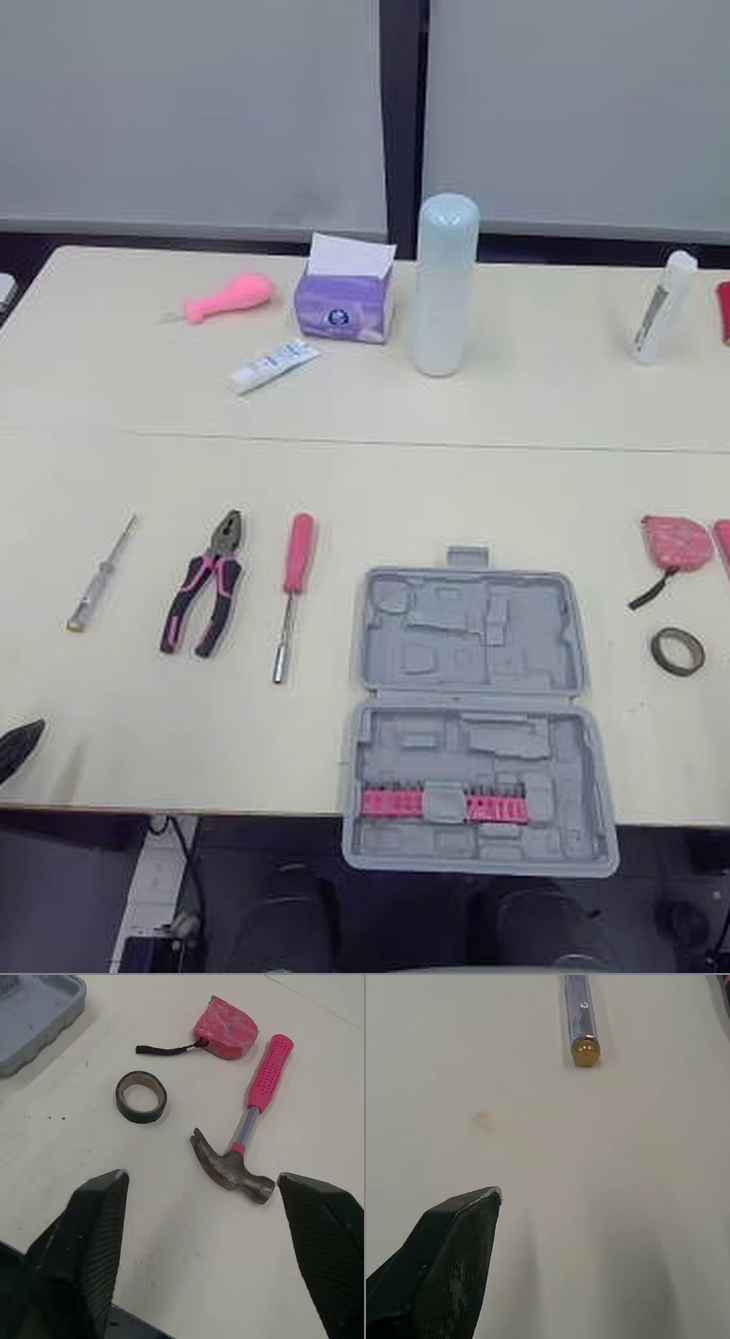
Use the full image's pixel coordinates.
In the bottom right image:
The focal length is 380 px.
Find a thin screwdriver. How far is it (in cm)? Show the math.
Location: (578, 1001)
Endpoints: (565, 1002), (591, 998)
Size in the image = √((591 - 565)² + (1002 - 998)²) = 26 px
Actual size ≈ 1.4 cm
Depth = focal length · actual size / size in the image = 380 · 1.4 / 26 = 20.5 cm
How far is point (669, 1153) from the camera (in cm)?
16.3
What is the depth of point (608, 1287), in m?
0.136
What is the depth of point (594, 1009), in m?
0.205
